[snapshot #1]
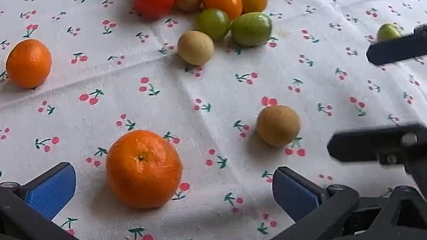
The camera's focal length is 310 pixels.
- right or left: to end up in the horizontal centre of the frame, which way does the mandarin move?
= right
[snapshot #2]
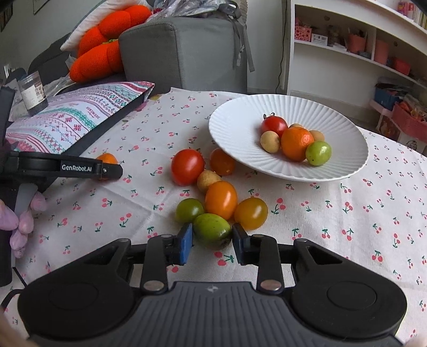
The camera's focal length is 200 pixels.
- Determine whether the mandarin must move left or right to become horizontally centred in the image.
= left
